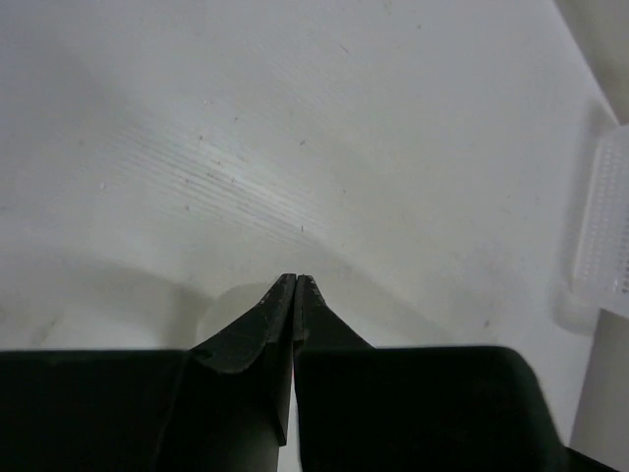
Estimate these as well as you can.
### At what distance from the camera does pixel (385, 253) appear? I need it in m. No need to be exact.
The depth of pixel (385, 253) is 0.35 m.

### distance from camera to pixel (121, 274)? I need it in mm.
Along the camera's viewing axis, pixel (121, 274) is 224 mm out.

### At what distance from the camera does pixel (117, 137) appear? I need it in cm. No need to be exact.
The distance from the camera to pixel (117, 137) is 22 cm.

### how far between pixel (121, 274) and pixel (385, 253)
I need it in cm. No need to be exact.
As the crow flies, pixel (121, 274) to pixel (385, 253) is 22 cm.

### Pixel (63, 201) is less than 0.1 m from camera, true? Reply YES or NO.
NO.

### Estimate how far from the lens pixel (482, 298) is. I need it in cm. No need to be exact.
Pixel (482, 298) lies at roughly 46 cm from the camera.

